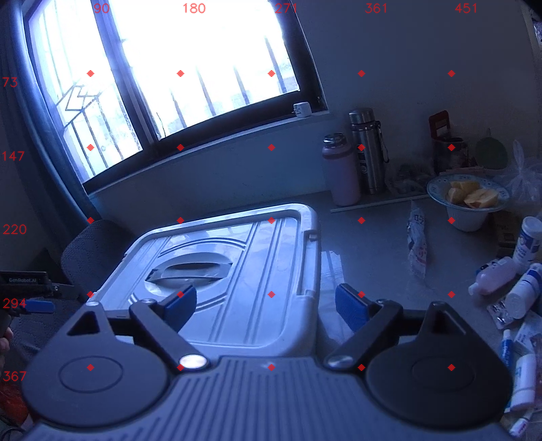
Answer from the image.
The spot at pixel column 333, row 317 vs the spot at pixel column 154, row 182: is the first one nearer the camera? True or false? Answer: True.
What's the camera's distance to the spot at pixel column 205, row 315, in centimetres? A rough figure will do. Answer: Approximately 23 centimeters.
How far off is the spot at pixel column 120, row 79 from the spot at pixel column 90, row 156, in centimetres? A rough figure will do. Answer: It comes to 56 centimeters.
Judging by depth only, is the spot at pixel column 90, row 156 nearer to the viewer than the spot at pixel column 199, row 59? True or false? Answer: False.
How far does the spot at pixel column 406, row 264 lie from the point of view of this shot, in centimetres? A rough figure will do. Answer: It's roughly 42 centimeters from the lens.
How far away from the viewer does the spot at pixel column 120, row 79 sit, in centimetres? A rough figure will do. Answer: 77 centimeters, roughly.
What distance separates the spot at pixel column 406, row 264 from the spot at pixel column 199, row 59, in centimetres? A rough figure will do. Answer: I get 94 centimeters.
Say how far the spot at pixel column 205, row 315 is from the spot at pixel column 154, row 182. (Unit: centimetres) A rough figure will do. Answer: The distance is about 83 centimeters.
